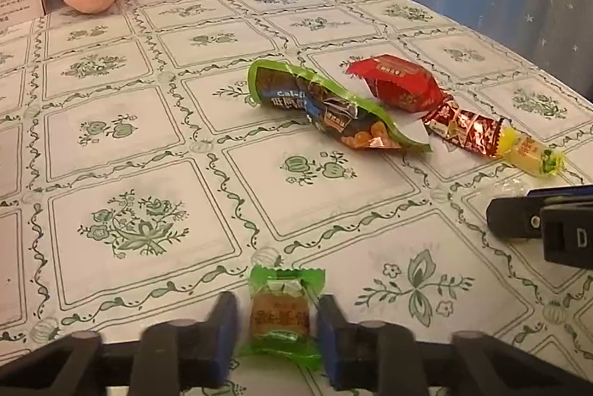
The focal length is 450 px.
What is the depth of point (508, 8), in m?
0.896
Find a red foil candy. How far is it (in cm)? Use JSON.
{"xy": [465, 127], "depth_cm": 25.1}
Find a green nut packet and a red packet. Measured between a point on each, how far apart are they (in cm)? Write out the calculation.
Green nut packet: pixel (333, 112), depth ≈ 24.4 cm
Red packet: pixel (396, 82), depth ≈ 24.8 cm
Gap in the image plane ≈ 4.3 cm
Depth gap = 24.8 − 24.4 = 0.4 cm
Total distance = √(gap in the image plane² + depth gap²) = √(4.3² + 0.4²) = 4.3 cm
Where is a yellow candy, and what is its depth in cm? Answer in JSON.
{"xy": [530, 154], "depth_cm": 23.6}
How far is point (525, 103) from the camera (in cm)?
30.2
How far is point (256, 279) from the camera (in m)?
0.166
